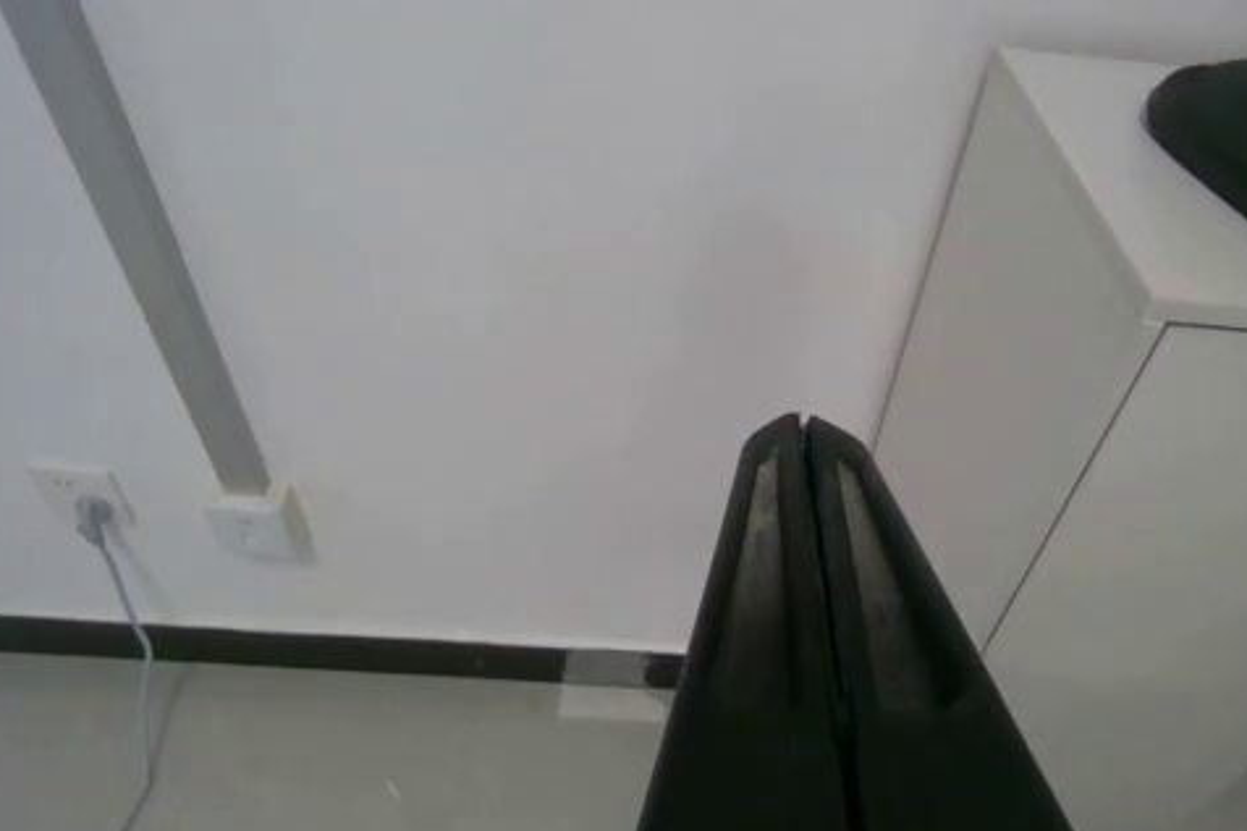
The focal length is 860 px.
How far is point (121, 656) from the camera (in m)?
0.789
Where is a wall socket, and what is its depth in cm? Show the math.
Position in the image: (64, 481)
Edges: (39, 491), (125, 496)
Span in the image = √((125 − 39)² + (496 − 491)²) = 86 px
True span ≈ 6.1 cm
Depth = focal length × true span / span in the image = 860 × 6.1 / 86 = 61.0 cm
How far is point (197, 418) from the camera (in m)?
0.582
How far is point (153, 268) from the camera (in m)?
0.509
